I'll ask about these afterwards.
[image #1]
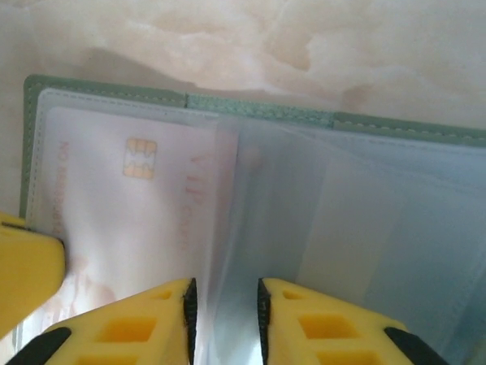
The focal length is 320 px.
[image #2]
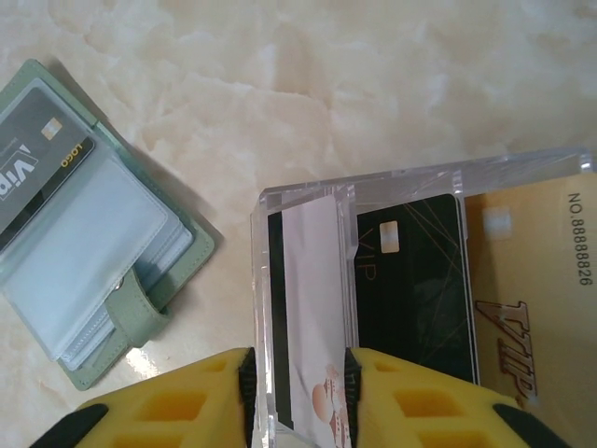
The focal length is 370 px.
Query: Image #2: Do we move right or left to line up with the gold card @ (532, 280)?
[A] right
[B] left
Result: A
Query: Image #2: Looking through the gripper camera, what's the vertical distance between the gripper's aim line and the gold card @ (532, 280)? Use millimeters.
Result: up by 14mm
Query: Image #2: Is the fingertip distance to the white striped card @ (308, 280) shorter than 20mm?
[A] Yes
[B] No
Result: B
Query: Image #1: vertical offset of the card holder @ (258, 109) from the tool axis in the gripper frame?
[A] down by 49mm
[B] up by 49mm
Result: B
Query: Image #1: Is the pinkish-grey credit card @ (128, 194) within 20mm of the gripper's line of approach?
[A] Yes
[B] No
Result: B
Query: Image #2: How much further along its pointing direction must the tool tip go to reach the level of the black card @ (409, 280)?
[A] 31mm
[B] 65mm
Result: A
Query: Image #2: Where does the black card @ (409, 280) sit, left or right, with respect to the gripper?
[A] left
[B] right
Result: B
